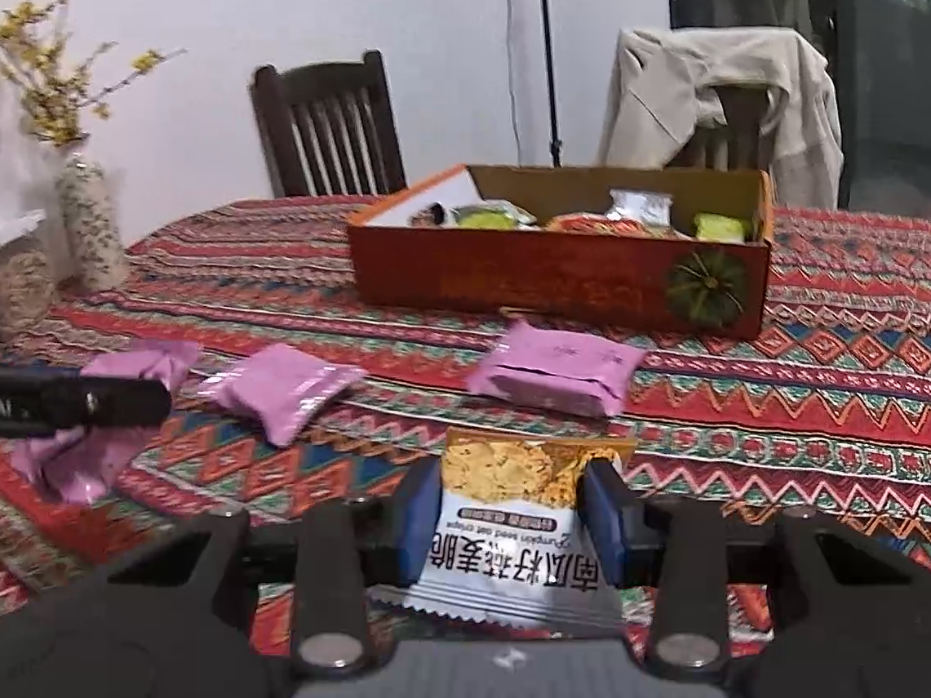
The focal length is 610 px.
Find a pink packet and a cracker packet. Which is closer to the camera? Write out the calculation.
Pink packet: at (581, 375), depth ≈ 33.2 cm
Cracker packet: at (512, 555), depth ≈ 12.2 cm
Comparison: 12.2 < 33.2
Closer to the camera: cracker packet
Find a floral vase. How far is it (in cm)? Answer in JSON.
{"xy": [82, 183], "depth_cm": 56.0}
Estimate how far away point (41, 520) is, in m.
0.260
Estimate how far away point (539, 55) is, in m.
1.781
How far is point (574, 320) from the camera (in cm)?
43.4
